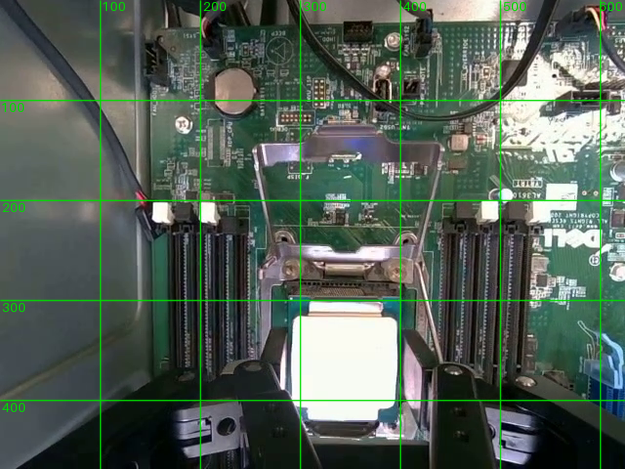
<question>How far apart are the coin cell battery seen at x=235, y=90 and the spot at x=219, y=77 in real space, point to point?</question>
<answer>Around 0.9 cm</answer>
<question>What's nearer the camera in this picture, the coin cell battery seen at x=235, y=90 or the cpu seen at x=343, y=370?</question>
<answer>The cpu</answer>
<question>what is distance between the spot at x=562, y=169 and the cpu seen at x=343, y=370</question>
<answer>Around 13.0 cm</answer>
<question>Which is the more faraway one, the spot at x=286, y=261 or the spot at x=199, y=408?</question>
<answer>The spot at x=286, y=261</answer>
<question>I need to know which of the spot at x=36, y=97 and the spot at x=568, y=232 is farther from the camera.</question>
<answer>The spot at x=568, y=232</answer>
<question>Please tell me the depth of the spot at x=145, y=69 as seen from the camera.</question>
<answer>Around 16.8 cm</answer>
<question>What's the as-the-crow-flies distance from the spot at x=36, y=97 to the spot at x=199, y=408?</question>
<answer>Around 10.4 cm</answer>
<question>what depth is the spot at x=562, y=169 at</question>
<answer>Around 16.8 cm</answer>
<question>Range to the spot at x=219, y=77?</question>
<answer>Around 17.1 cm</answer>
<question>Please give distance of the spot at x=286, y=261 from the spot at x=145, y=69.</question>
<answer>Around 10.5 cm</answer>
